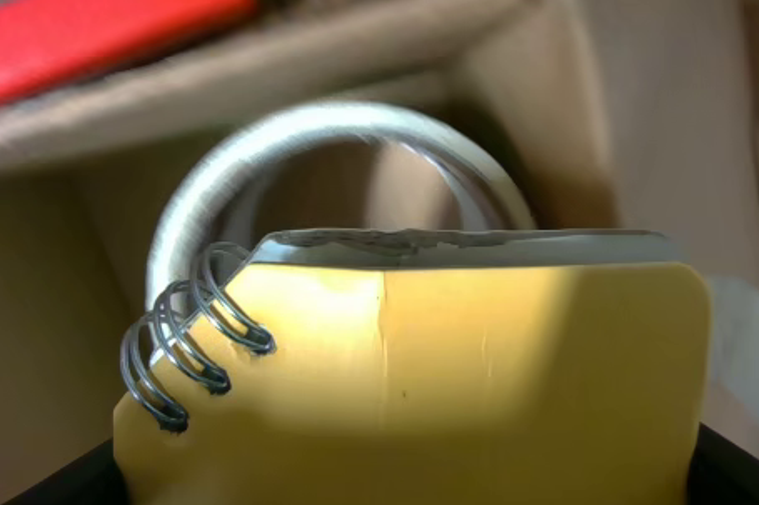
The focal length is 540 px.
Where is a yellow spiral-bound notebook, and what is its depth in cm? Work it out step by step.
Position in the image: (462, 414)
Endpoints: (165, 390), (701, 390)
Span in the image = 701 - 165 = 536 px
Real span: about 7.0 cm
Distance = focal length * real span / span in the image = 540 * 7.0 / 536 = 7.1 cm
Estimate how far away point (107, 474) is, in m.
0.07
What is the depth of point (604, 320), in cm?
6.9
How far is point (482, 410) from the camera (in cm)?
6.9
